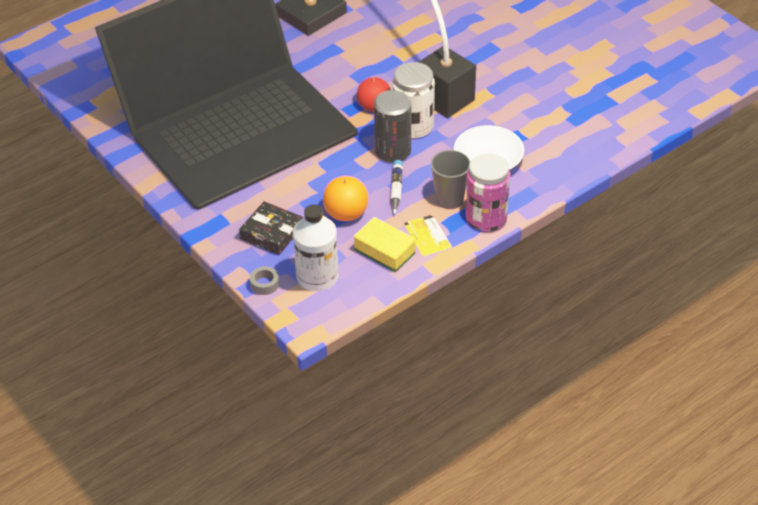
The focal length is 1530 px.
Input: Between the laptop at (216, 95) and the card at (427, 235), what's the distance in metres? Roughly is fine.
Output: approx. 0.5 meters
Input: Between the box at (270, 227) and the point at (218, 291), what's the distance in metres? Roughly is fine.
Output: approx. 0.9 meters
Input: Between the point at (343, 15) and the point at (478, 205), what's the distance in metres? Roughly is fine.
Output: approx. 0.7 meters
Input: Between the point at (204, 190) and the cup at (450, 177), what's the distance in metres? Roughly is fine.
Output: approx. 0.4 meters
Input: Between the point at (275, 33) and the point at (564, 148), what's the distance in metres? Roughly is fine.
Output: approx. 0.6 meters
